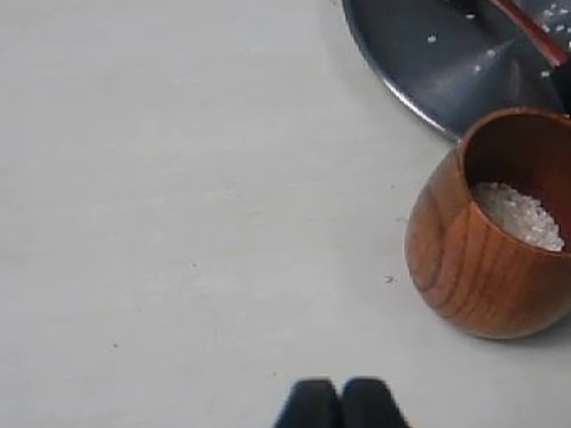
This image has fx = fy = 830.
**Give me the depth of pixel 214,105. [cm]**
39.1

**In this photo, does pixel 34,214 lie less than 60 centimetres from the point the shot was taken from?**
Yep

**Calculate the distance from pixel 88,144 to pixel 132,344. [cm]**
9.7

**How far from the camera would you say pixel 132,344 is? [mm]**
321

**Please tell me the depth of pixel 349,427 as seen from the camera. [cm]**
9.9

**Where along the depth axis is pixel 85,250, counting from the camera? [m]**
0.340

